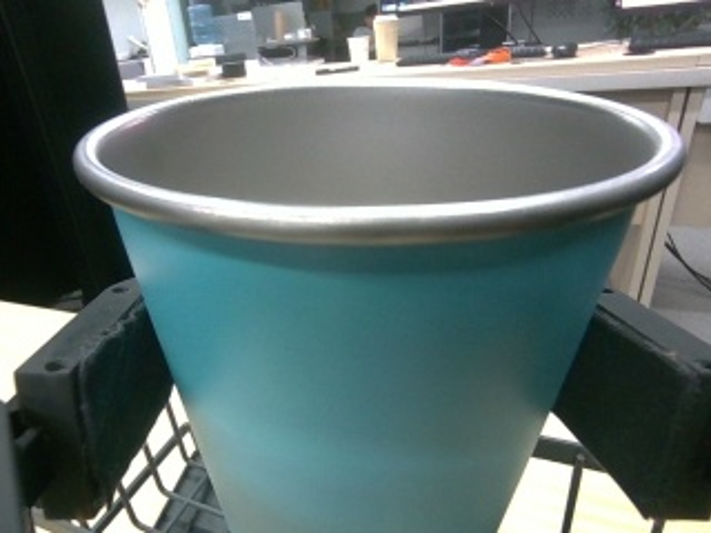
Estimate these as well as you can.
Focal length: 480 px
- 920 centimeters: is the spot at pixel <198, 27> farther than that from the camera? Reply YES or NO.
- NO
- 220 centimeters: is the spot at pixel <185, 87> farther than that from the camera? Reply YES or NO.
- NO
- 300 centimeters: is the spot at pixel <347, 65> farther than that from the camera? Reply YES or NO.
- NO
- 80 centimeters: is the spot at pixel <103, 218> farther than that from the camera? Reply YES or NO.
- YES
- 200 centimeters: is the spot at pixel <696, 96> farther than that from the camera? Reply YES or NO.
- NO
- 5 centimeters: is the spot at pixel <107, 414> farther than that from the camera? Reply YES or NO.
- YES
